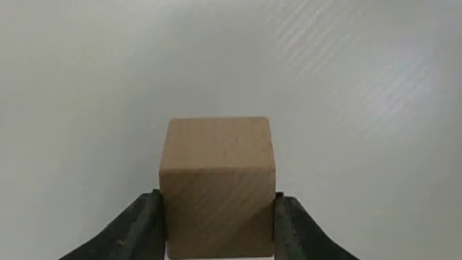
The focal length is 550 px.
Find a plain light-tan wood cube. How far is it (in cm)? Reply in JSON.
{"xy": [217, 187], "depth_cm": 14.4}
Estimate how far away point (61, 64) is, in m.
0.28
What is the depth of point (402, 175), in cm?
30.5
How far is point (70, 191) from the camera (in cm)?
29.2
